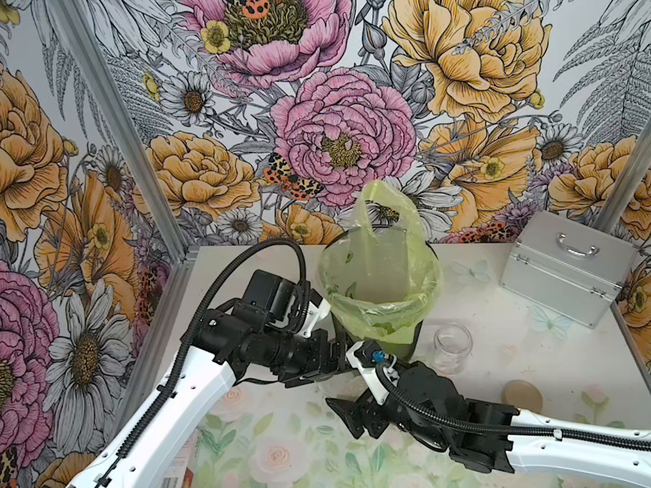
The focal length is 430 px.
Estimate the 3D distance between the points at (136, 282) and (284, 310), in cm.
63.0
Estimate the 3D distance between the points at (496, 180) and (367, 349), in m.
0.694
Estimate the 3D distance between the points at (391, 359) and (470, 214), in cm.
71.0
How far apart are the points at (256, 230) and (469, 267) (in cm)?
60.9
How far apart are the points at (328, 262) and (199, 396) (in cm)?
42.7
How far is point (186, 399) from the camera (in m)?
0.462
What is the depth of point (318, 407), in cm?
28.3
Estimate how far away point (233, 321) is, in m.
0.527
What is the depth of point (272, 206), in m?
1.170
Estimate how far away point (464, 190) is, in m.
1.130
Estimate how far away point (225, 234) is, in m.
1.250
